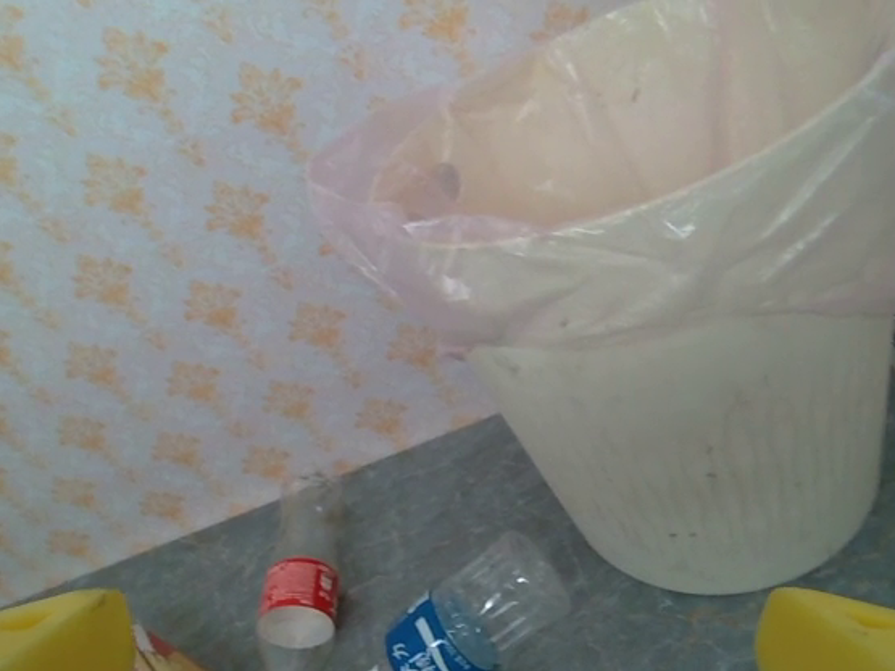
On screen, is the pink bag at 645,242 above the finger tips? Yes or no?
Yes.
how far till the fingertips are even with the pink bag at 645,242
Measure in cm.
It's 15.4 cm.
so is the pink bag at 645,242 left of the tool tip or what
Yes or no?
no
